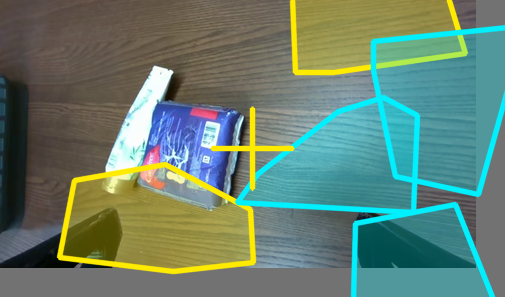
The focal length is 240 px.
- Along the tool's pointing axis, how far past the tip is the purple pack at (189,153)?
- approximately 19.6 cm
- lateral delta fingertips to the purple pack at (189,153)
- left by 6.0 cm
